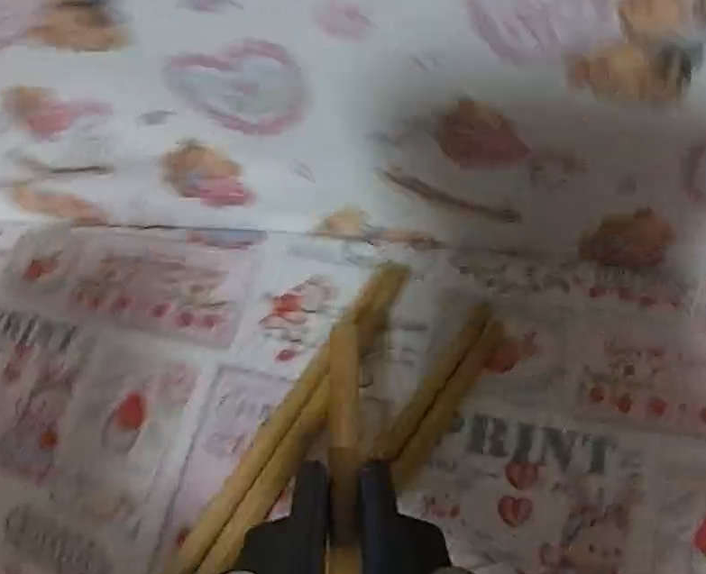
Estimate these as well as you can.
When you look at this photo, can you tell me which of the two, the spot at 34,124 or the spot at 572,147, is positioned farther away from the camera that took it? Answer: spot at 34,124
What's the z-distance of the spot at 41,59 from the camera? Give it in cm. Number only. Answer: 12.6
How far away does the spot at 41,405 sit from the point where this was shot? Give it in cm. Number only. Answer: 16.5
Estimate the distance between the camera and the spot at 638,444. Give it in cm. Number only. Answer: 13.4
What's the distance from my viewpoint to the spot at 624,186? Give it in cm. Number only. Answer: 13.3
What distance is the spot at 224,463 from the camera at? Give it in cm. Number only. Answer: 14.7
